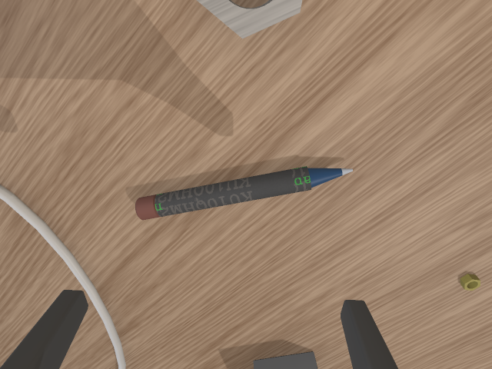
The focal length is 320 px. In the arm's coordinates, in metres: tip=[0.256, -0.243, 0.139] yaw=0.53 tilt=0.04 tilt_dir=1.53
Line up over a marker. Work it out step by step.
Marker: at (234, 191)
Going straight down, the gripper lands at: (224, 205)
Offset right in the image: about 0.005 m
Offset up in the image: about 0.009 m
Image right, in the arm's axes = (cos(yaw), sin(yaw)) = (cos(0.53), sin(0.53)) = (0.863, 0.506)
Image up, in the arm's axes = (-sin(yaw), cos(yaw)) = (-0.506, 0.863)
Move = offset right * image right + offset up * image up = 0.005 * (0.863, 0.506) + 0.009 * (-0.506, 0.863) = (0.000, 0.010) m
New position = tip + move = (0.256, -0.243) + (0.000, 0.010) = (0.256, -0.233) m
Length of the move = sqrt(0.000^2 + 0.010^2) = 0.010 m
Lined up before moving (within 0.02 m)? 0.010 < 0.02, so yes
